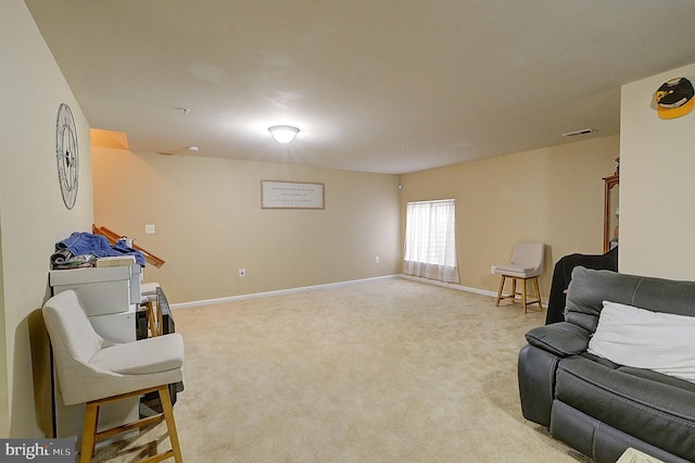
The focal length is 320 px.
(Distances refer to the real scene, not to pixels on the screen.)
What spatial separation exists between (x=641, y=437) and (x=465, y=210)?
435cm

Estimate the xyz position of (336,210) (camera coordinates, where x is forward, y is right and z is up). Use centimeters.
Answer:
(609, -21, 40)

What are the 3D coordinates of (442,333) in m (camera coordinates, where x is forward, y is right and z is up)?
(3.59, 1.05, -1.12)

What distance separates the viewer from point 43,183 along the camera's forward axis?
1.66 m

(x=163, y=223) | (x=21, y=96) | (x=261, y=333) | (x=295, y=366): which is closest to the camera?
(x=21, y=96)

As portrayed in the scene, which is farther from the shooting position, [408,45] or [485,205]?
[485,205]

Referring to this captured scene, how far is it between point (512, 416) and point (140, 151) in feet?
16.5

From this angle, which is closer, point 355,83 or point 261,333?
point 355,83

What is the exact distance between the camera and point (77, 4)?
4.77 feet

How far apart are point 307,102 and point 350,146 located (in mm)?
1600

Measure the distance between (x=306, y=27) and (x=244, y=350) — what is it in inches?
110

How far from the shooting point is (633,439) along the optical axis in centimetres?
149

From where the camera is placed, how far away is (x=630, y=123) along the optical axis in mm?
2373

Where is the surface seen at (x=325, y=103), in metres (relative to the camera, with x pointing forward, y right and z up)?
(2.68, -0.18, 1.06)

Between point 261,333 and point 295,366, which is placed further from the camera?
point 261,333

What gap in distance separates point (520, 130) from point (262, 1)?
10.1ft

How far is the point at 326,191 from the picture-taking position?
595 centimetres

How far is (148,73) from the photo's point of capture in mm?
2115

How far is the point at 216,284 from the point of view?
16.2 feet

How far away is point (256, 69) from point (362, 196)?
14.6ft

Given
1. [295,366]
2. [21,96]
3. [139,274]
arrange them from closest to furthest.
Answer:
[21,96] < [139,274] < [295,366]

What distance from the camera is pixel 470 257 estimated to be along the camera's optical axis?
5.52 metres

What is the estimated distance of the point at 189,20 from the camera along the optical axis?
1.56 metres
